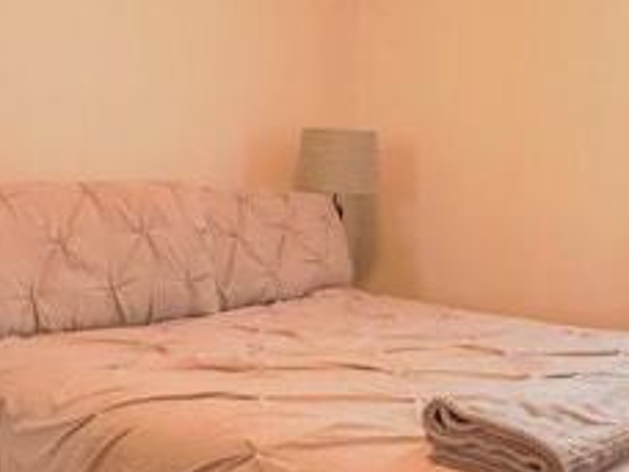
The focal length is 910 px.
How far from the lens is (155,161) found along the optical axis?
343 centimetres

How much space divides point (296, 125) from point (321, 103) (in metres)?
0.19

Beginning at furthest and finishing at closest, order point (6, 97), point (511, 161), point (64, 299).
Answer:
point (511, 161) → point (6, 97) → point (64, 299)

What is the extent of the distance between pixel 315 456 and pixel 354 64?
304cm

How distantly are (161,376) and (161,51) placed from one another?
5.95 ft

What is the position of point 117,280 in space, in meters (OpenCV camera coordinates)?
(-0.54, 0.13, 2.60)

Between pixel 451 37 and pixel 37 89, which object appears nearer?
pixel 37 89

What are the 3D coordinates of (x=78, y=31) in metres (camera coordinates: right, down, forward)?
(-0.79, -0.68, 3.18)

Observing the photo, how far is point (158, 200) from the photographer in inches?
112

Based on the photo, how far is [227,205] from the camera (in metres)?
3.10

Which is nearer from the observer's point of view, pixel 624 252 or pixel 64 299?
pixel 64 299

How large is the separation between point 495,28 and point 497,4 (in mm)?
98

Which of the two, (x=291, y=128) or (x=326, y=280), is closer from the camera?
(x=326, y=280)

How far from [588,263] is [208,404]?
6.80 feet

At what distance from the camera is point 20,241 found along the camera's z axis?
2.46 metres

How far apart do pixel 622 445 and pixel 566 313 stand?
7.11 ft

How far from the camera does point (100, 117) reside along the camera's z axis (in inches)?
128

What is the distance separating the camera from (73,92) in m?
3.18

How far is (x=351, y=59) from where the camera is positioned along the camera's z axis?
421 cm

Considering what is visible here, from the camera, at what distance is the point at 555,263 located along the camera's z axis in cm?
346

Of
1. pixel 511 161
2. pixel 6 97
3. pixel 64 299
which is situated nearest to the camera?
pixel 64 299

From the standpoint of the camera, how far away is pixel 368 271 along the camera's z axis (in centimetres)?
417

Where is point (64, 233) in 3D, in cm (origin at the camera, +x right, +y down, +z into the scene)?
(-68, 0, 257)
